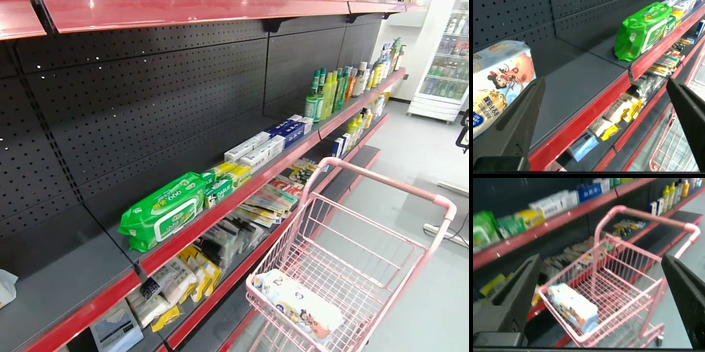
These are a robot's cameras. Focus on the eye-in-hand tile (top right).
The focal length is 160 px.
> Can you tell me which is farther away, the cartoon pack at (480, 97) or the green pack at (646, 29)? Reply in plain English.
The green pack is further away.
> Depth to the surface at (511, 14), please. Reply in plain English.
Roughly 42.8 cm from the viewpoint.
> Relative to the camera, is the surface at (517, 110) nearer than the surface at (672, 28)? Reply YES or NO.
YES
> depth of the surface at (549, 125)
Reply in plain English.
The depth is 28.3 cm.
